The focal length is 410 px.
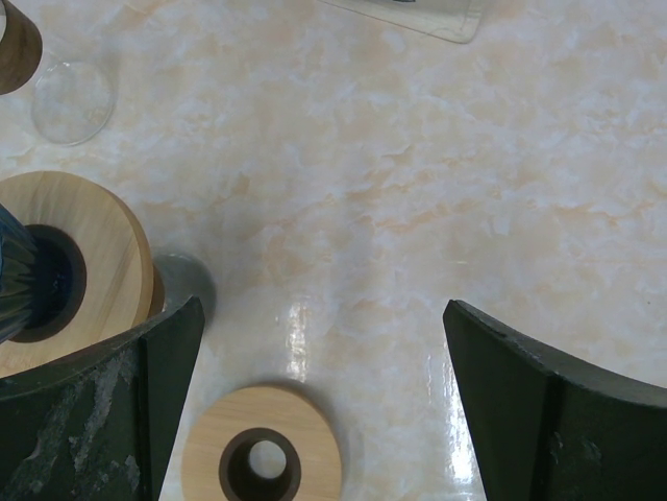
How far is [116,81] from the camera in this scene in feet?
1.254

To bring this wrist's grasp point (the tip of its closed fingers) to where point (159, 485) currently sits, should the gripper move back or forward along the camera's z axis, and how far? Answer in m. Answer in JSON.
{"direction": "back", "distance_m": 0.037}

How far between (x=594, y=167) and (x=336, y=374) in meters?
0.270

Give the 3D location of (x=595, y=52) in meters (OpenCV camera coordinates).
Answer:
(0.224, -0.172, 0.345)

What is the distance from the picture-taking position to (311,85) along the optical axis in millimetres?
364

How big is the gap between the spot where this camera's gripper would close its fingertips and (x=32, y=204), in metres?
0.175

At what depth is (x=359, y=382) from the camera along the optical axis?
0.325 m

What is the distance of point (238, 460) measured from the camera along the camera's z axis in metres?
0.311

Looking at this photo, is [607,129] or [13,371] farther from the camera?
[607,129]

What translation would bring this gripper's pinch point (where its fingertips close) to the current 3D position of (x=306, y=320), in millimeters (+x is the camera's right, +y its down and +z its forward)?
(-18, 35, 186)

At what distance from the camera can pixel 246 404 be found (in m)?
0.303

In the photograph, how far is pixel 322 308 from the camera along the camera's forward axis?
33.6 centimetres

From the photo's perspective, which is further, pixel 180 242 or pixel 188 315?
pixel 180 242

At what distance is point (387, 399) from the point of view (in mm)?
321

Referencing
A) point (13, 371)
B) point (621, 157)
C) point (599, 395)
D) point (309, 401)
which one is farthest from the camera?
point (621, 157)

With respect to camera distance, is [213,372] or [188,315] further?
[213,372]

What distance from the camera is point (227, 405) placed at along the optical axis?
0.304 metres

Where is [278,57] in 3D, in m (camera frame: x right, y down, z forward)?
(-0.050, -0.178, 0.370)

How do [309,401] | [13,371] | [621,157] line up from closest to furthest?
1. [13,371]
2. [309,401]
3. [621,157]

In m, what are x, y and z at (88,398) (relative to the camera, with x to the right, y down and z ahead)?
(-0.047, 0.028, 0.078)

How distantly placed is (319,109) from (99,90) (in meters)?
0.212

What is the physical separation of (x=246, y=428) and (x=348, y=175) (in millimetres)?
216

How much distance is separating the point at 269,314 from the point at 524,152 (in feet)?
0.825

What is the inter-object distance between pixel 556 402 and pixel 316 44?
36.9cm

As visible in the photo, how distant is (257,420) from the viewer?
0.301m

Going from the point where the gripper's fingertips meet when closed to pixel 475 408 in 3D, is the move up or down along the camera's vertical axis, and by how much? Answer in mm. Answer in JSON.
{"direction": "down", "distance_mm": 26}

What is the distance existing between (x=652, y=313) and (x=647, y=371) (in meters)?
0.044
